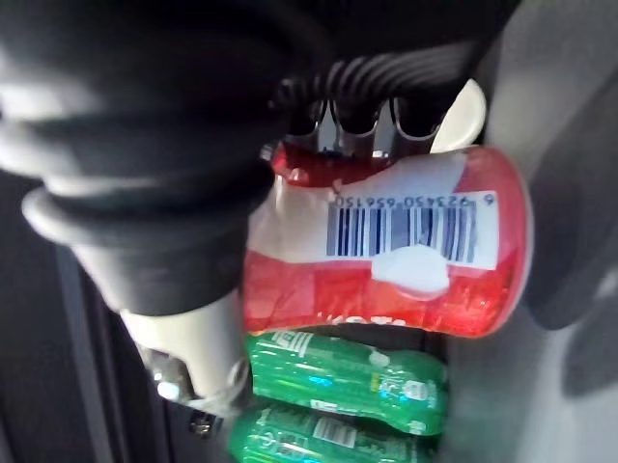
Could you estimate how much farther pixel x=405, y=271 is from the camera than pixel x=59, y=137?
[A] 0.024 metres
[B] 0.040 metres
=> [B] 0.040 metres
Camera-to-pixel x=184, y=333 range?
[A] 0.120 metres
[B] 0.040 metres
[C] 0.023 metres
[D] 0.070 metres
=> [D] 0.070 metres
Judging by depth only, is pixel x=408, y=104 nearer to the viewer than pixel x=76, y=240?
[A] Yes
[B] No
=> [B] No
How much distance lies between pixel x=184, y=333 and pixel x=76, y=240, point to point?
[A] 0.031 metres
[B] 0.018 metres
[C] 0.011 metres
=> [A] 0.031 metres
